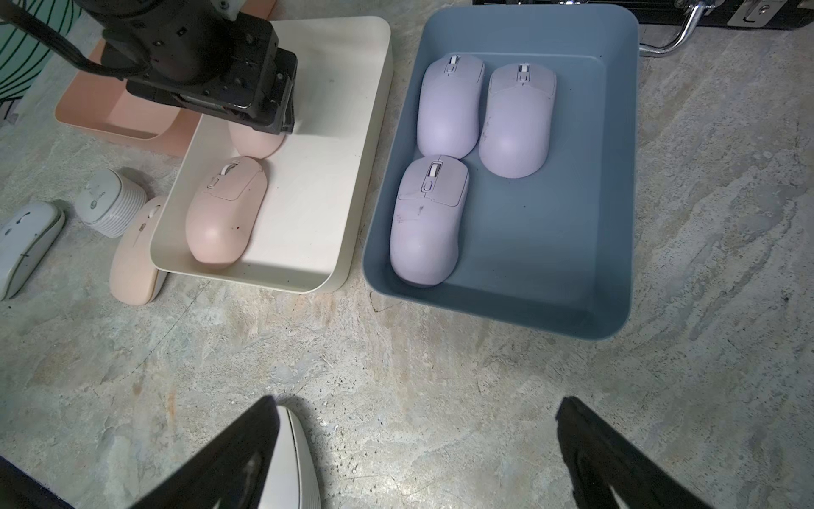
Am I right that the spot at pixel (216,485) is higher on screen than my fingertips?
No
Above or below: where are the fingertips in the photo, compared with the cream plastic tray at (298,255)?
Below
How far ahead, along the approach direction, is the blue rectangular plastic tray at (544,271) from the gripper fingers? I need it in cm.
14.4 cm
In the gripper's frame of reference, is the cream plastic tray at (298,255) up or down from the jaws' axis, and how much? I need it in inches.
Down by 1.6 in
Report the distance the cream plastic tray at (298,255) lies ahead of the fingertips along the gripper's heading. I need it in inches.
7.4 in
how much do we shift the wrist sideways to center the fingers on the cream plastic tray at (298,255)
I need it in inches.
Left by 4.5 in
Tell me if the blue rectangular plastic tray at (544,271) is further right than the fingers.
Yes
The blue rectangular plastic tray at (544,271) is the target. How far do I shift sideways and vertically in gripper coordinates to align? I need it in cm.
Right by 10.7 cm and down by 3.1 cm
